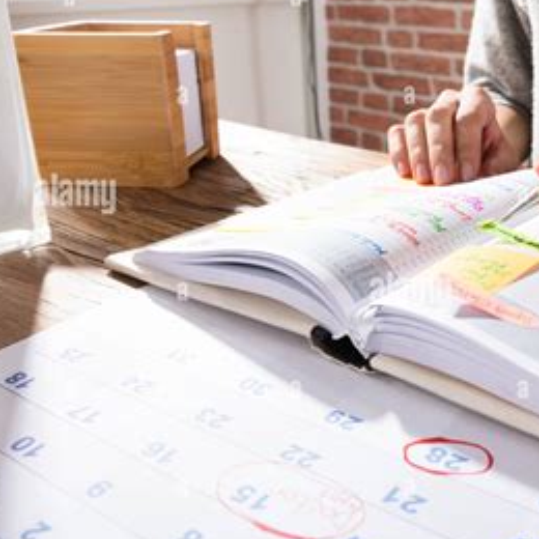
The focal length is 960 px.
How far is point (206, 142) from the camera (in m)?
0.71
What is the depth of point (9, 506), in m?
0.32
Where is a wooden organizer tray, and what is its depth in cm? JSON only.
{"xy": [115, 100], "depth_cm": 61.4}
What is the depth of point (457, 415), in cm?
36.6
